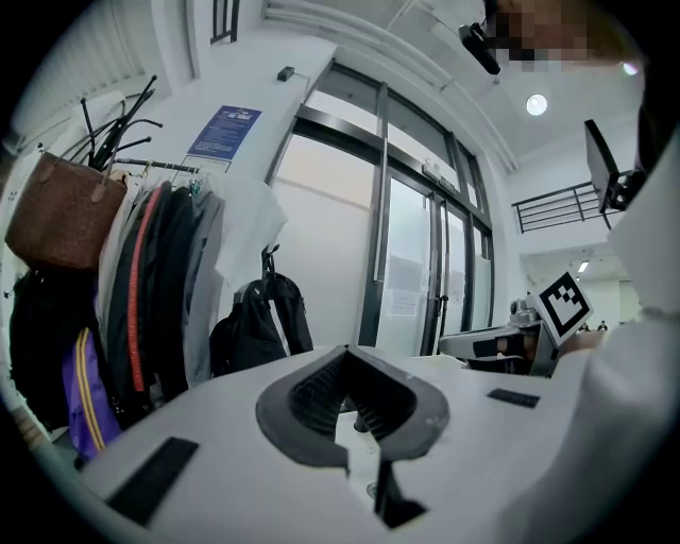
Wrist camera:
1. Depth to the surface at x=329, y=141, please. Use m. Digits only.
1.29
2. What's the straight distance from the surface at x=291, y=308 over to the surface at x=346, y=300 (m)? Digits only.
0.69
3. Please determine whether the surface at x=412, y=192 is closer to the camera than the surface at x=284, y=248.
no
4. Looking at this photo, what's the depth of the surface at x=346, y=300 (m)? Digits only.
1.23
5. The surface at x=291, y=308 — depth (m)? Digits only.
0.59
